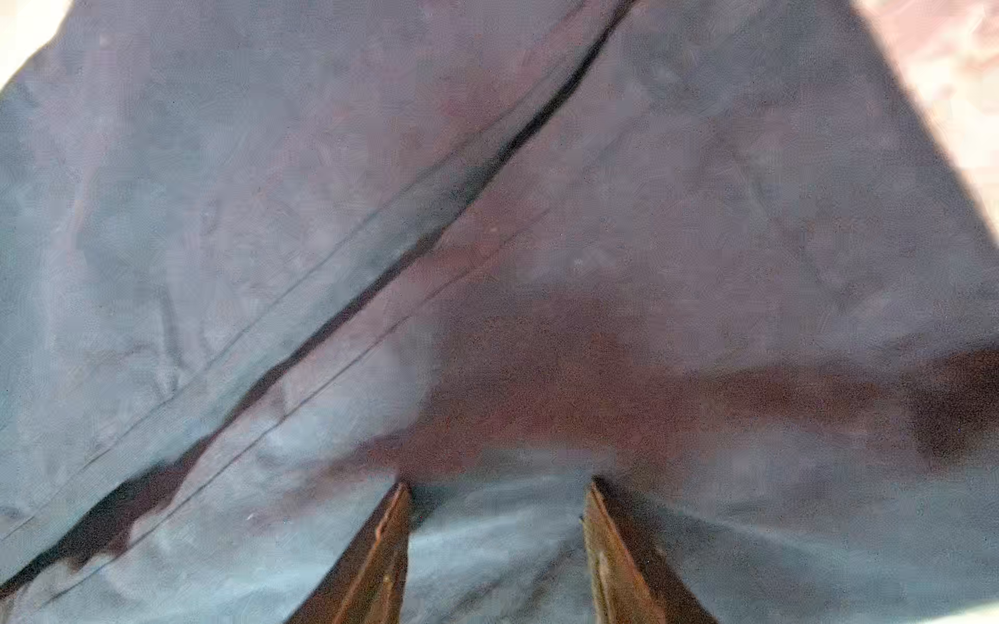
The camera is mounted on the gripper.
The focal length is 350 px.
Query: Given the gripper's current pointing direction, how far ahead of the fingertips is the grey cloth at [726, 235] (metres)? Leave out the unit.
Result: 0.022
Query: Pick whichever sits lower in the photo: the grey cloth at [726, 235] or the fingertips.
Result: The fingertips
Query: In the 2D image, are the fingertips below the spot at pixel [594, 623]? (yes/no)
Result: No
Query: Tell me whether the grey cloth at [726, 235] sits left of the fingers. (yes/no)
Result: No
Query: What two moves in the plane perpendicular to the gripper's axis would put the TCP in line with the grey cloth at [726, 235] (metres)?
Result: 0.056 to the right, 0.064 up
